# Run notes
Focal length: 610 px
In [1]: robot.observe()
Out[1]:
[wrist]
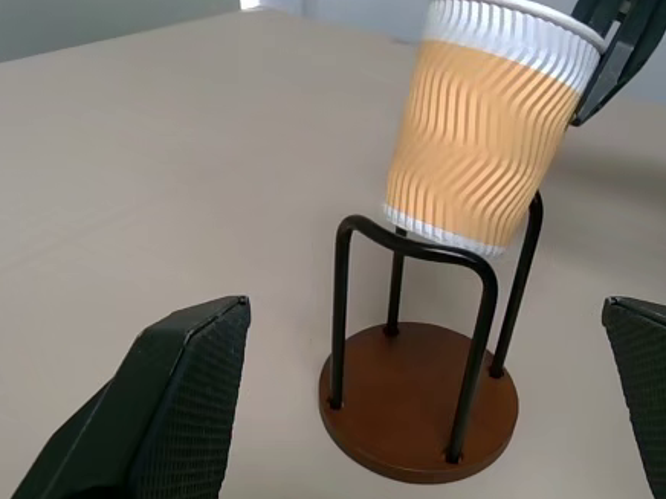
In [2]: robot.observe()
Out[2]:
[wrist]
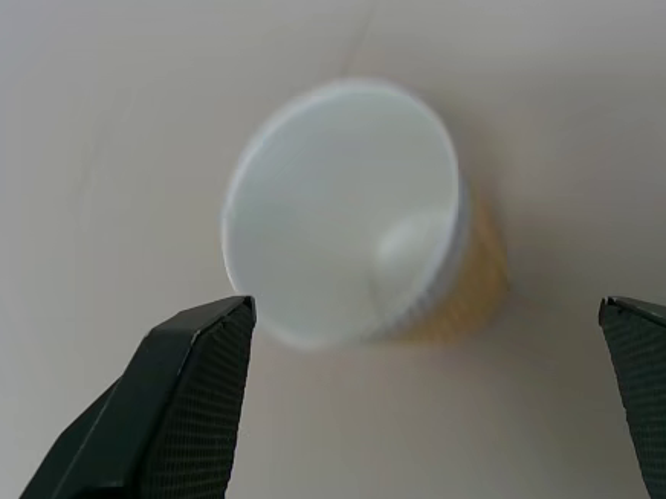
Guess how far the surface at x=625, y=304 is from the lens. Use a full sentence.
The camera sees the surface at x=625, y=304 at a depth of 9 centimetres.

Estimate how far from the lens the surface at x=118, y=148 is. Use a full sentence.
The camera sees the surface at x=118, y=148 at a depth of 35 centimetres.

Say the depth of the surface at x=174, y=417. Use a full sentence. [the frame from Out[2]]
The surface at x=174, y=417 lies at roughly 7 centimetres from the camera.

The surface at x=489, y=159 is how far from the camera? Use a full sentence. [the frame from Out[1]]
The distance between the lens and the surface at x=489, y=159 is 22 centimetres.

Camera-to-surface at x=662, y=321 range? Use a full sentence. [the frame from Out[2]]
The image puts the surface at x=662, y=321 at a depth of 8 centimetres.

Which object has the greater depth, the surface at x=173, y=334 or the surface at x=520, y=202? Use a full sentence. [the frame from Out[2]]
Of the pair the surface at x=173, y=334 and the surface at x=520, y=202, the one farther out is the surface at x=520, y=202.

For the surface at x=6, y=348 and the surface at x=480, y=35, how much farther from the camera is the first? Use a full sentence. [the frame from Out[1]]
The extra depth of the surface at x=6, y=348 over the surface at x=480, y=35 is 13 centimetres.

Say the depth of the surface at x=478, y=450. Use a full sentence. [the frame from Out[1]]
Measured from the camera, the surface at x=478, y=450 is 26 centimetres away.

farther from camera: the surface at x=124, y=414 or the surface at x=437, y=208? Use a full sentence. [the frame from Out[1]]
Given the surface at x=124, y=414 and the surface at x=437, y=208, the farther one from the lens is the surface at x=437, y=208.

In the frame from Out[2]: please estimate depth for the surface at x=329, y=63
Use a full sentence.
From the lens, the surface at x=329, y=63 is about 28 centimetres away.

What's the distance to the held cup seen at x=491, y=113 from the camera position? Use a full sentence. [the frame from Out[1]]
Measured from the camera, the held cup seen at x=491, y=113 is 21 centimetres away.

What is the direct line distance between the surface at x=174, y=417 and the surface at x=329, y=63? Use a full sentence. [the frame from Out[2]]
The distance separating the surface at x=174, y=417 and the surface at x=329, y=63 is roughly 24 centimetres.

